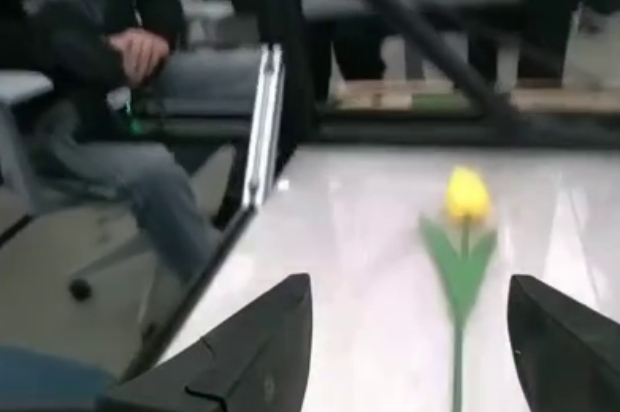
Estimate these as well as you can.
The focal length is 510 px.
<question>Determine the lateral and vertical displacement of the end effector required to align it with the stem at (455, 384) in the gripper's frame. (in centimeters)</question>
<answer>right 4.0, down 13.3</answer>
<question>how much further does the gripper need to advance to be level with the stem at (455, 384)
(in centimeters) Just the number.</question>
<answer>13.7</answer>
